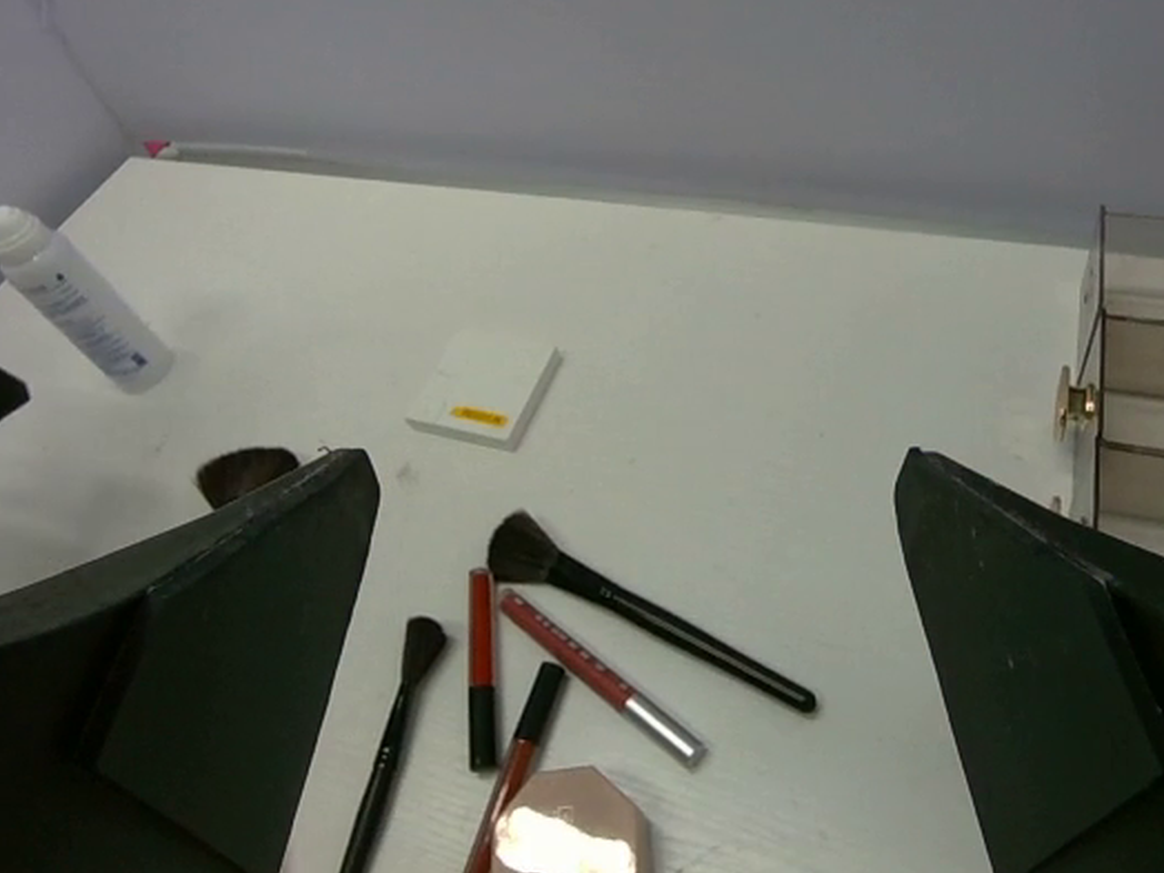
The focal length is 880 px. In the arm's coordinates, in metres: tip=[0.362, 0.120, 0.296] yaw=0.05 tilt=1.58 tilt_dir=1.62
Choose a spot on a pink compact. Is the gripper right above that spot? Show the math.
Pink compact: at (572, 838)
Going straight down, the gripper lands at: (764, 855)
Error right in the picture ≈ -0.077 m
Error up in the picture ≈ 0.003 m
Picture right, in the arm's axes = (cos(yaw), sin(yaw)) = (cos(0.05), sin(0.05)) = (0.999, 0.050)
Picture up, in the arm's axes = (-sin(yaw), cos(yaw)) = (-0.050, 0.999)
Move = error right × picture right + error up × picture up = -0.077 × (0.999, 0.050) + 0.003 × (-0.050, 0.999) = (-0.077, -0.001) m
Goal = tip + move = (0.362, 0.120) + (-0.077, -0.001) = (0.285, 0.119) m
Distance to move = √((-0.077)² + (-0.001)²) = 0.077 m
Lined up (within 0.02 m)? 0.077 ≥ 0.02, so no
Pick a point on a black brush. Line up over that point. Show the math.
Black brush: at (638, 616)
Going straight down, the gripper lands at: (764, 855)
Error right in the picture ≈ -0.053 m
Error up in the picture ≈ 0.107 m
Picture right, in the arm's axes = (cos(yaw), sin(yaw)) = (cos(0.05), sin(0.05)) = (0.999, 0.050)
Picture up, in the arm's axes = (-sin(yaw), cos(yaw)) = (-0.050, 0.999)
Move = error right × picture right + error up × picture up = -0.053 × (0.999, 0.050) + 0.107 × (-0.050, 0.999) = (-0.058, 0.104) m
Goal = tip + move = (0.362, 0.120) + (-0.058, 0.104) = (0.304, 0.224) m
Distance to move = √((-0.058)² + 0.104²) = 0.119 m
Lined up before the move (within 0.02 m)? 0.119 ≥ 0.02, so no
